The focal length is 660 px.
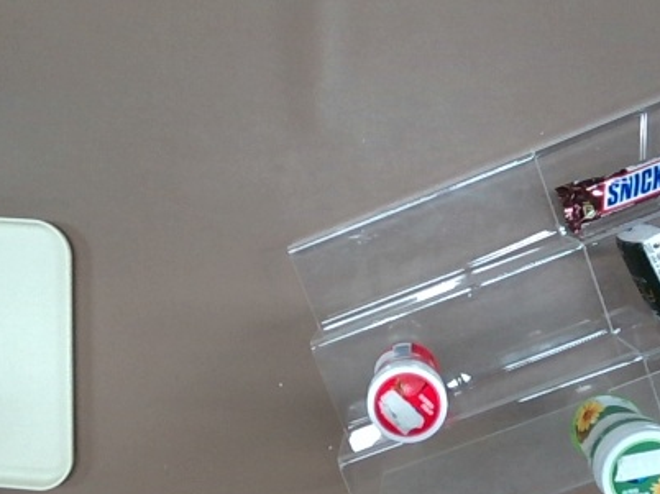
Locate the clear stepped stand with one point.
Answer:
[506,335]

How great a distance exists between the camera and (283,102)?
58.0 centimetres

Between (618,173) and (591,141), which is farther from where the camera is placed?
(591,141)

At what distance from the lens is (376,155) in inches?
22.53

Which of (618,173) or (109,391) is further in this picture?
(109,391)

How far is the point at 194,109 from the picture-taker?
1.940 ft

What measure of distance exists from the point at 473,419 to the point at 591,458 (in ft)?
0.732

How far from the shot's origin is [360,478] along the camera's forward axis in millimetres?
553

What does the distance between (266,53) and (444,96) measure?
6.15 inches

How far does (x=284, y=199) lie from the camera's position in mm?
586

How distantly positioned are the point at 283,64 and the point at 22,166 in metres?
0.252

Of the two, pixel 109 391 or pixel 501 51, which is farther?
pixel 109 391

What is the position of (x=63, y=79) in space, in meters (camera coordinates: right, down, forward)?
(-0.231, -0.145, 0.606)

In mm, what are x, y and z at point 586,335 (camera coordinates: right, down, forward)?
(228, 78, 558)

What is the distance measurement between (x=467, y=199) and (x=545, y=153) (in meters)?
0.077

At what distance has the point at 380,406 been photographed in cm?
39.7

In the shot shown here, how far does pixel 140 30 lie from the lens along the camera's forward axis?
0.593m

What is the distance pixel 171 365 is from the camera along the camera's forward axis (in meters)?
0.610
